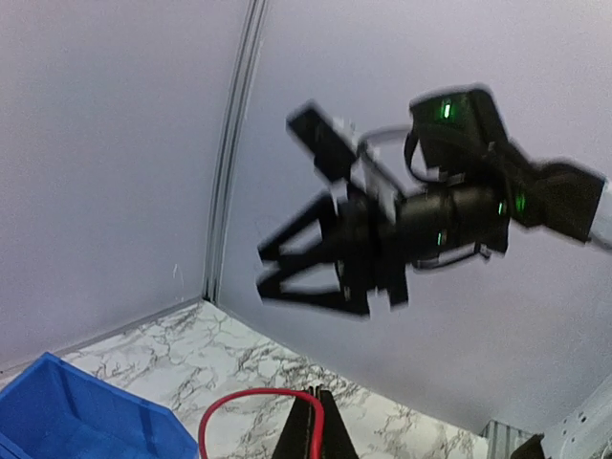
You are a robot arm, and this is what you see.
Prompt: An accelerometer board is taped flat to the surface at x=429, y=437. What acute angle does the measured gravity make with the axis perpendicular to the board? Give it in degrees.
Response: 0

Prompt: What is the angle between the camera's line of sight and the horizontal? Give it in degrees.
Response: 16

